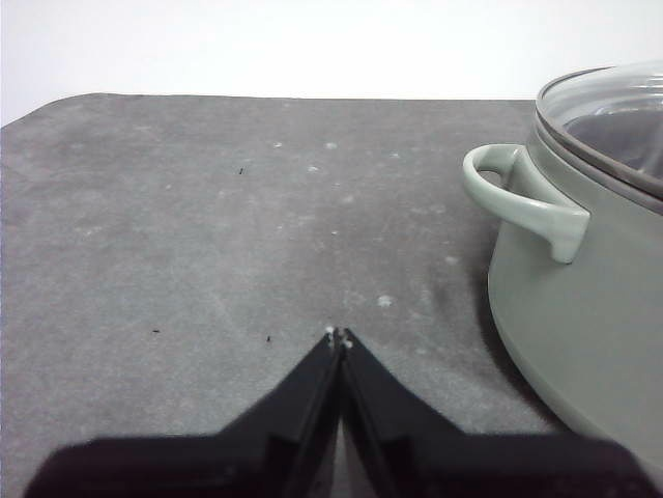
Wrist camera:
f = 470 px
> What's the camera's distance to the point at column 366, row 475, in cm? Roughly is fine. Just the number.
9
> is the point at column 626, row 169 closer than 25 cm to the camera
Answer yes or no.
yes
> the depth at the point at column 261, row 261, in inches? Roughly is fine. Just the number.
14
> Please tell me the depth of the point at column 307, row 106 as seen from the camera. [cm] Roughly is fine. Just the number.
70
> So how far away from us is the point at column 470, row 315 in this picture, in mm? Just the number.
315
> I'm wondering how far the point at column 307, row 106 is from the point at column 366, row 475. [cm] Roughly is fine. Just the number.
66
